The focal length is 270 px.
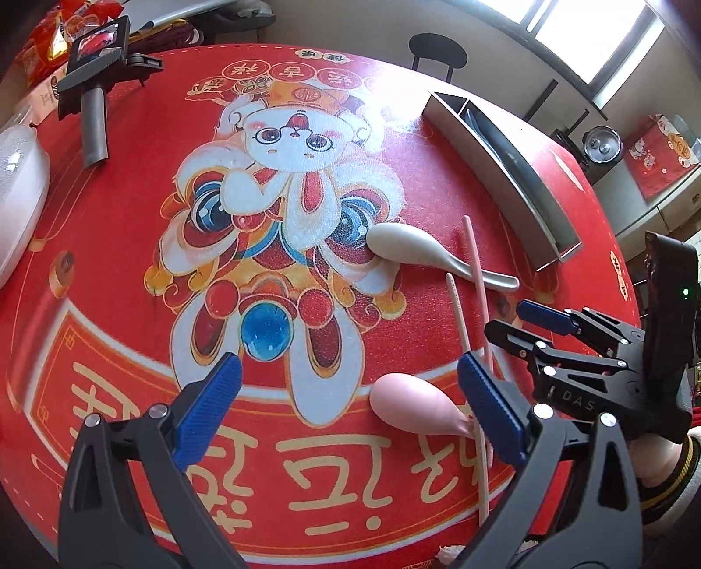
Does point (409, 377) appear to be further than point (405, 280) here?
No

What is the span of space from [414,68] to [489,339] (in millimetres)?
982

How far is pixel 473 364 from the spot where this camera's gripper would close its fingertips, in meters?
0.060

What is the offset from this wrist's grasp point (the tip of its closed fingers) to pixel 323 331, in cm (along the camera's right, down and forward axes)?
(-1.8, 0.0, 4.9)

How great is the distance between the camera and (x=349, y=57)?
375mm

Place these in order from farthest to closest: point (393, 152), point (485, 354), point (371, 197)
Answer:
point (393, 152) → point (371, 197) → point (485, 354)

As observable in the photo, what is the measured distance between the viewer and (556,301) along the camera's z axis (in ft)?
0.834

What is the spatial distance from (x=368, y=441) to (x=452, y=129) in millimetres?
358

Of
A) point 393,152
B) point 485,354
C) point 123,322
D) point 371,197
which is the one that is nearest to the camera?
point 123,322

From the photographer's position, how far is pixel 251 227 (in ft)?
0.645

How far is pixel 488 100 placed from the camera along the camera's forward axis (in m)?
1.050

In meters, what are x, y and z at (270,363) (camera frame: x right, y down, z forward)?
(-0.051, 0.053, 0.163)

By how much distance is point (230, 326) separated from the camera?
165 mm

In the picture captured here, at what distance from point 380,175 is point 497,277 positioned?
0.151m

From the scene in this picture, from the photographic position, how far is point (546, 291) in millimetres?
255

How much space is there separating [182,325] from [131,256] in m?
0.077

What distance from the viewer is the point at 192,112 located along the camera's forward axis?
0.235 m

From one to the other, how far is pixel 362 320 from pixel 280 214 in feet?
0.344

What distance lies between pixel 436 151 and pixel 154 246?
1.049 ft

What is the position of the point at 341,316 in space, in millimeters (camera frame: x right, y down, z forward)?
(-6, 24, 187)

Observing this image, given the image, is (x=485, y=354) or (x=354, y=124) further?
(x=354, y=124)

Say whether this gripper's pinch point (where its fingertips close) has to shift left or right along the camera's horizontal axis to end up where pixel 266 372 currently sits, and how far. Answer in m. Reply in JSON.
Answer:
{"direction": "left", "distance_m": 0.053}

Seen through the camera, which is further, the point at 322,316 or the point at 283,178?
the point at 283,178

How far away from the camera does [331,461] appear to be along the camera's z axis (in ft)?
0.479

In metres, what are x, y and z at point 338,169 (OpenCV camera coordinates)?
(-0.011, -0.107, 0.242)

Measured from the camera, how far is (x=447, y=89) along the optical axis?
41.5 cm

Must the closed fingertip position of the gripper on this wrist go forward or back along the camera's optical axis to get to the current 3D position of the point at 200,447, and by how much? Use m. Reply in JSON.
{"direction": "back", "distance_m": 0.064}
